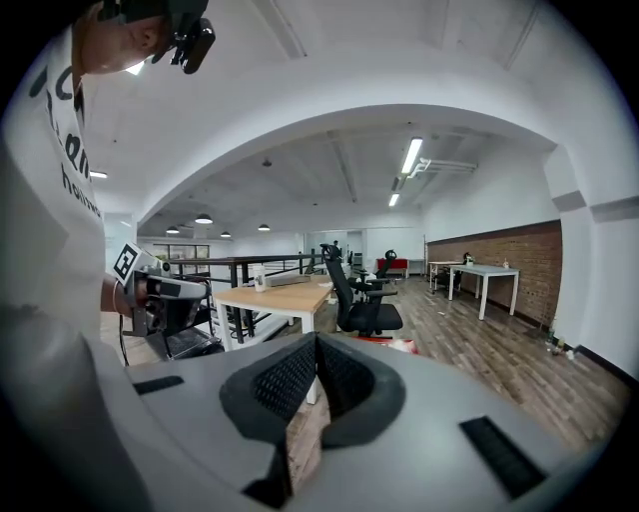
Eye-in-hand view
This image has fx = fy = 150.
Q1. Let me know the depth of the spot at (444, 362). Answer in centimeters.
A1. 101.1 centimeters, roughly.

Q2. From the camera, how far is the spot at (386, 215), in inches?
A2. Its depth is about 214.3 inches.

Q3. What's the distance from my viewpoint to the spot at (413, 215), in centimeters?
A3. Somewhere near 527.2 centimeters.

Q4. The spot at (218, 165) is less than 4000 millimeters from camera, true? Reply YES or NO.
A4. YES.

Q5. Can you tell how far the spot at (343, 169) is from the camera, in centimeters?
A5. Looks like 373.5 centimeters.

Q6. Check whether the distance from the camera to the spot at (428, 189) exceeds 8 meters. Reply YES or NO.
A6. NO.

